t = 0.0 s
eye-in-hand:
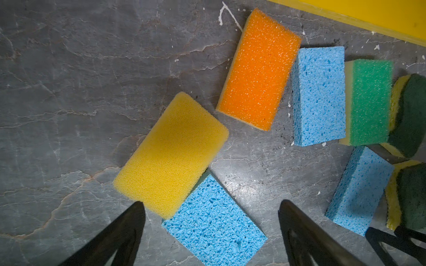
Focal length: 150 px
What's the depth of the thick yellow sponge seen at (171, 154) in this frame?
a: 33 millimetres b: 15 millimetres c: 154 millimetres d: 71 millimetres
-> c: 154 millimetres
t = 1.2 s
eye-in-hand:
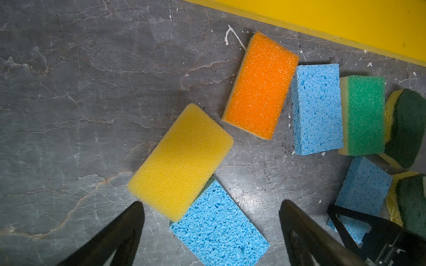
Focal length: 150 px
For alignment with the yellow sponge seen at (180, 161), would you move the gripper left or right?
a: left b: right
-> a: left
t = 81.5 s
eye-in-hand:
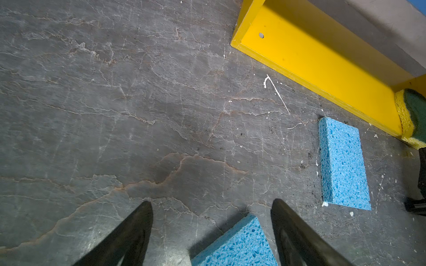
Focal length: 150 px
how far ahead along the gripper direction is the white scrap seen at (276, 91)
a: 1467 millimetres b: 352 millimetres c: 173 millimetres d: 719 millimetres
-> c: 173 millimetres
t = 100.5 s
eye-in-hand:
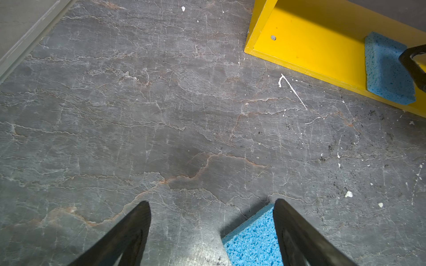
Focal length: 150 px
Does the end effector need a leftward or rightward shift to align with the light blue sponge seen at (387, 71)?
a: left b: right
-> b: right
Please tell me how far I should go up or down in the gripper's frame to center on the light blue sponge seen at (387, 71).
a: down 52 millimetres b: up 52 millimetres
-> b: up 52 millimetres
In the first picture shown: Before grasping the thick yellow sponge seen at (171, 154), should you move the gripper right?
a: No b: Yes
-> a: No
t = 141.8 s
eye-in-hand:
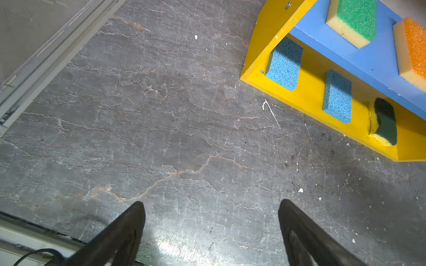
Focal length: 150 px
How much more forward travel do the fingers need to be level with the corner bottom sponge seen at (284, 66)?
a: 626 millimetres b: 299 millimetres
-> b: 299 millimetres
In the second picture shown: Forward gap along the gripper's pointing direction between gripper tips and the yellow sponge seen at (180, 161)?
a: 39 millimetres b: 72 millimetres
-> b: 72 millimetres
